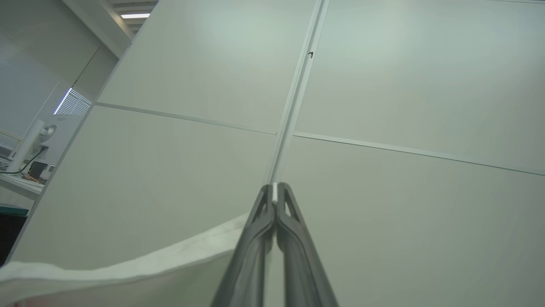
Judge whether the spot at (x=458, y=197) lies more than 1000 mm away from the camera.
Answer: no
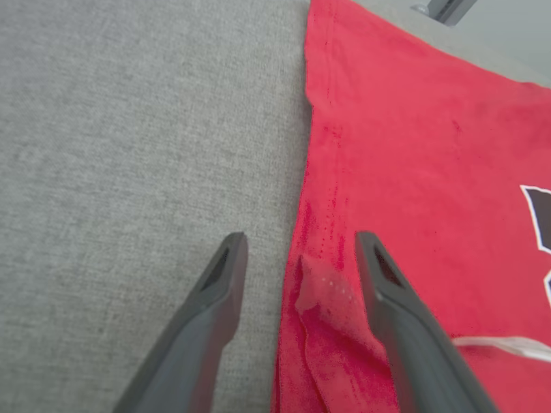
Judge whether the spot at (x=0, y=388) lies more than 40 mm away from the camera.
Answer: yes
